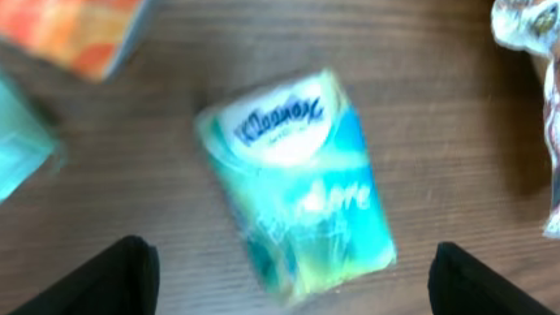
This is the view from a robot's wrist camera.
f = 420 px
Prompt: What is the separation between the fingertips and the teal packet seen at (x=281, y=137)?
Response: Measured at the fingertips, my distance to the teal packet seen at (x=281, y=137) is 49 mm.

